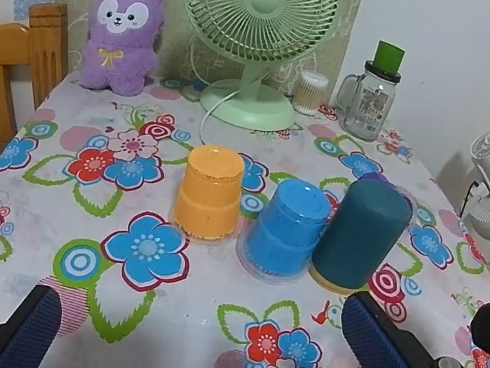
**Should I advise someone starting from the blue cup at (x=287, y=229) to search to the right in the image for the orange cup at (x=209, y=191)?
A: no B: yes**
A

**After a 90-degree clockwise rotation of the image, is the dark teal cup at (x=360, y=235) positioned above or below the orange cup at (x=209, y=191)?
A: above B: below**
B

